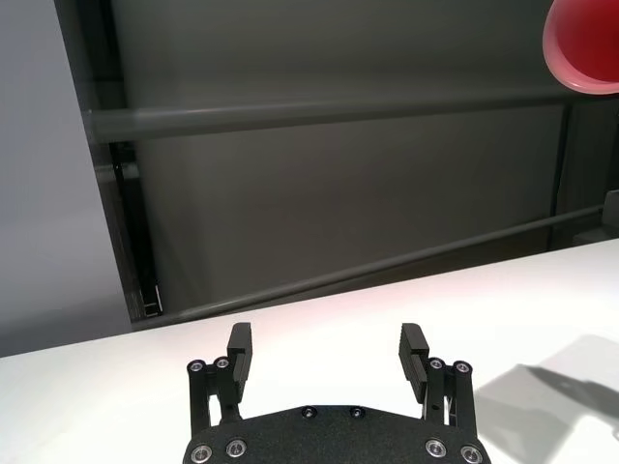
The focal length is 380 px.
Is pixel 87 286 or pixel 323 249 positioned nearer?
pixel 87 286

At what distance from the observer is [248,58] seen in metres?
0.81

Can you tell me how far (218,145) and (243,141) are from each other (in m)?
0.06

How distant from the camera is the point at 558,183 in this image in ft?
4.34

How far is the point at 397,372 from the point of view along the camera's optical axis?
34.6 cm

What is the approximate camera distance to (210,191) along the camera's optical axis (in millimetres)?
849

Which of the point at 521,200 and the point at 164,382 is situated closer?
the point at 164,382

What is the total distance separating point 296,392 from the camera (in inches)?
12.94

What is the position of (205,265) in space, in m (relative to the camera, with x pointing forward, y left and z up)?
(0.896, 0.238, -0.080)

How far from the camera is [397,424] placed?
10.7 centimetres

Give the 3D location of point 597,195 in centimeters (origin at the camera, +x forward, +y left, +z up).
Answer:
(140.8, -109.1, 13.4)

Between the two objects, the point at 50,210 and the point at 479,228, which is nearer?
the point at 50,210

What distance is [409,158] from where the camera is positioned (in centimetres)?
104.3

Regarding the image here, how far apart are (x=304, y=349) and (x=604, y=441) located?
24.7cm

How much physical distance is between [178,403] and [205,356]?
0.216 ft

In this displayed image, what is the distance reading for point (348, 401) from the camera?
0.32m

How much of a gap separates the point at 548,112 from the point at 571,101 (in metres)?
0.27

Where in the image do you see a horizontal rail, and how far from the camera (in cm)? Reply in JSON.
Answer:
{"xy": [320, 115], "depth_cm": 67.2}
